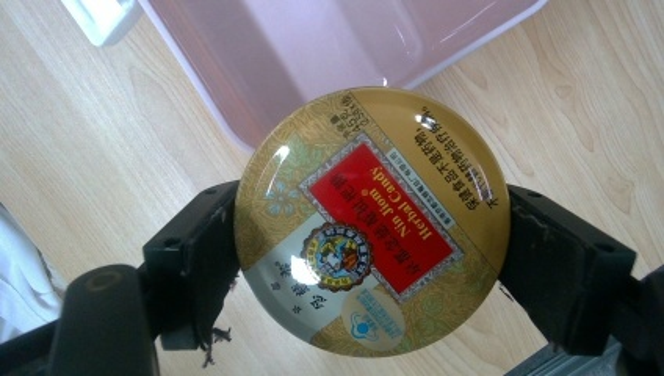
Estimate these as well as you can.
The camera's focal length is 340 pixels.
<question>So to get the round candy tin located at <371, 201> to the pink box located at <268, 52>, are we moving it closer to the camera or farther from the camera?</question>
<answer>Farther.</answer>
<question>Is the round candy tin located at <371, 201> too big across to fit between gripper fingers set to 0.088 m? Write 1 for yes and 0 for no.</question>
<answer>0</answer>
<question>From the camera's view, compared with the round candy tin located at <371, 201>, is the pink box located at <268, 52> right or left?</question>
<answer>Left.</answer>
